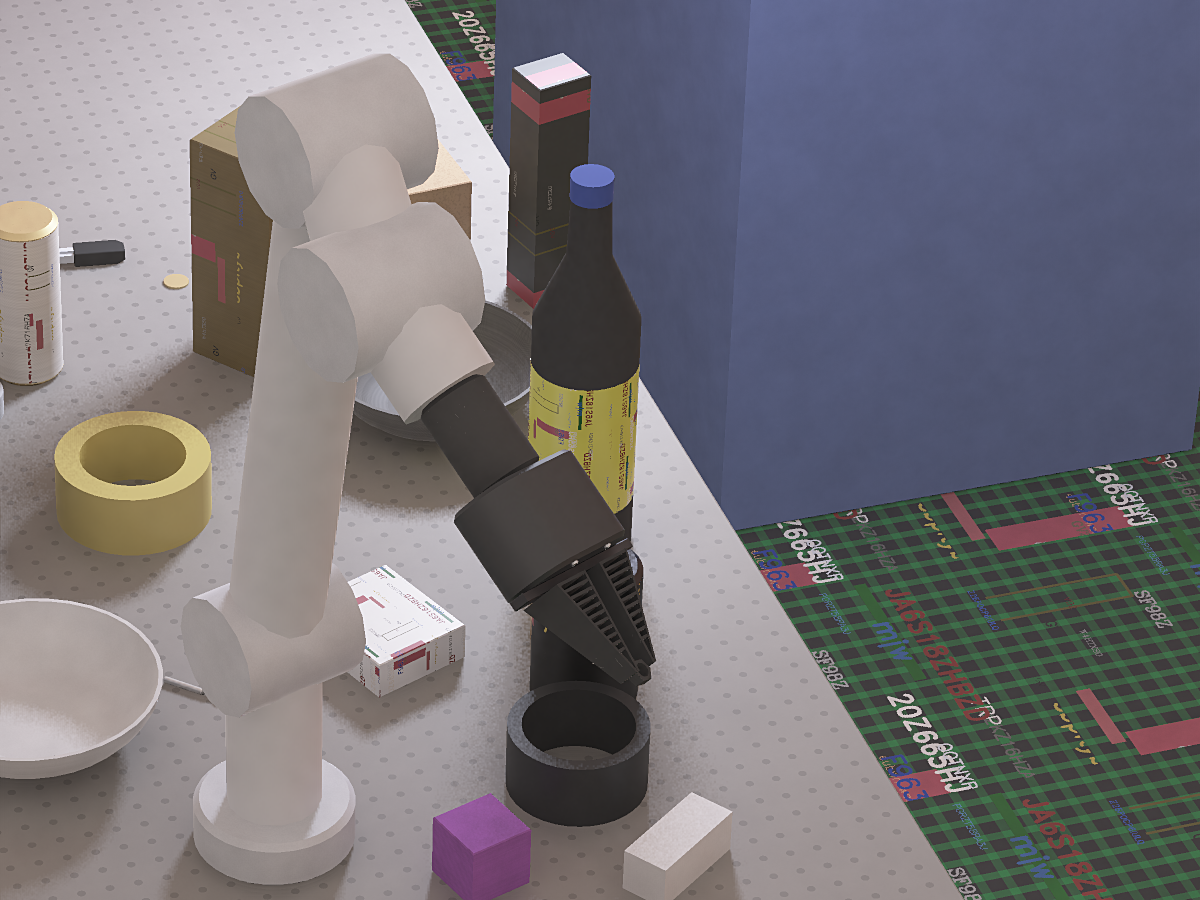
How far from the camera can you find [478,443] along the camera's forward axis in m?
2.668

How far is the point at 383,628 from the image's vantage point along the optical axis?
326.3 cm

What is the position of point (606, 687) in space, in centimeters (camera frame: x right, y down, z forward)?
(0.4, 15.9, 318.6)

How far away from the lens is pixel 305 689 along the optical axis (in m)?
3.024

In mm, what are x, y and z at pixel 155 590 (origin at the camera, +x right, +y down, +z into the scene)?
(-311, 98, 3338)

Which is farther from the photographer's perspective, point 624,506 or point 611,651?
point 624,506

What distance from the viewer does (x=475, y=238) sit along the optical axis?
146.83 inches

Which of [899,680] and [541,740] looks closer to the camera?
[541,740]

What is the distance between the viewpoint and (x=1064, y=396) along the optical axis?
5.057 m

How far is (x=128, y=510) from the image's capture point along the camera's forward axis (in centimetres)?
334.8

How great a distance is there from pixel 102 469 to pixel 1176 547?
1859mm

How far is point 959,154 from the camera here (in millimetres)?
4829

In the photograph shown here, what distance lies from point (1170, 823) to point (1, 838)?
180.1cm

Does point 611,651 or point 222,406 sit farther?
point 222,406

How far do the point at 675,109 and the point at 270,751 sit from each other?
1.970 m

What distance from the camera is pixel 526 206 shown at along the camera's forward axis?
3.609 meters

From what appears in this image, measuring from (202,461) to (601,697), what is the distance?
1.253 feet
